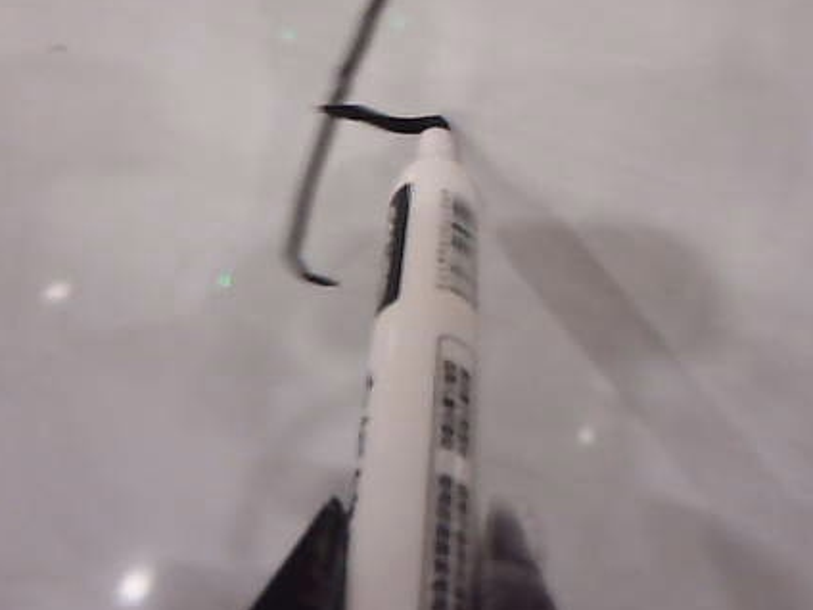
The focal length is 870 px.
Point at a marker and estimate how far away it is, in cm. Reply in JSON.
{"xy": [411, 532], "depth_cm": 9.0}
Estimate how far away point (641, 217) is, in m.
0.16
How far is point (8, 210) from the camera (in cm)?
19.8
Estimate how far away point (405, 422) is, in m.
0.10
